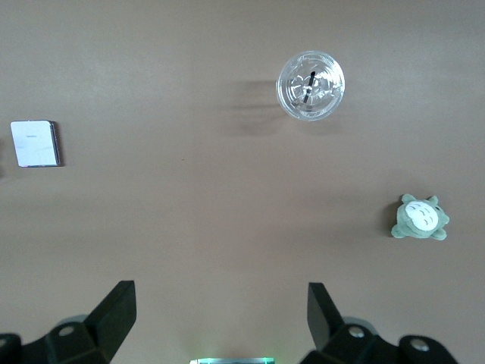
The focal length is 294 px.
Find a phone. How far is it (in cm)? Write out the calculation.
Position in the image: (34, 144)
Endpoints: (34, 121), (37, 167)
Span in the image = sqrt((37 - 34)^2 + (167 - 121)^2) = 46 px
True span: about 8.6 cm
Distance = focal length * true span / span in the image = 294 * 8.6 / 46 = 55.0 cm
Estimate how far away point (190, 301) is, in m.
0.64
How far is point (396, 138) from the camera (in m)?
0.58
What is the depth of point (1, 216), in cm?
58.8
